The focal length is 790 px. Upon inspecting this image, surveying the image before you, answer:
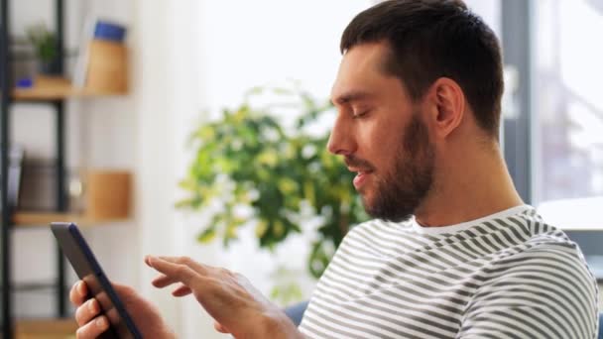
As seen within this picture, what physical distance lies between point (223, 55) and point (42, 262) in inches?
49.0

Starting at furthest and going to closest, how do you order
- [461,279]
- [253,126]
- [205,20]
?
[205,20] → [253,126] → [461,279]

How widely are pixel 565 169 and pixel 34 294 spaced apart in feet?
7.36

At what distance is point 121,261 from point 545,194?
178 cm

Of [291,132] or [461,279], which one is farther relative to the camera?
[291,132]

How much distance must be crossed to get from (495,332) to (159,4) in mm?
2339

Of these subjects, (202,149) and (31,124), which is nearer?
(202,149)

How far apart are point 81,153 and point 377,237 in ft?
7.39

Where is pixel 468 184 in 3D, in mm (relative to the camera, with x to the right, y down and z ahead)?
(252, 23, 1196)

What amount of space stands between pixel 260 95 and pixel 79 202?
1003 mm

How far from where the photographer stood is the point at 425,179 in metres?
1.21

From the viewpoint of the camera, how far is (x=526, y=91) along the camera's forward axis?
2.27 metres

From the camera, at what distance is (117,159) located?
329 cm

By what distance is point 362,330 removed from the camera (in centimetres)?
116

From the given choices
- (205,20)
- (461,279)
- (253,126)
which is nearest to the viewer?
(461,279)

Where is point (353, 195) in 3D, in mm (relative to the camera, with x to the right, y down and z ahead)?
(148, 75, 2256)

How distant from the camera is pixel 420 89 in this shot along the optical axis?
1191 mm

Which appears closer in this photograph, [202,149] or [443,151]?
[443,151]

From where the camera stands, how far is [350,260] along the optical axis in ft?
4.54

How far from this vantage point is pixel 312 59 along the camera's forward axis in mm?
2721

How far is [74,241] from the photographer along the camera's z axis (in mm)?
1102

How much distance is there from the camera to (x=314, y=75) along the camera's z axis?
272 centimetres

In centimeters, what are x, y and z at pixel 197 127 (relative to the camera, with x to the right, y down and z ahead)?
(-37, -15, 282)
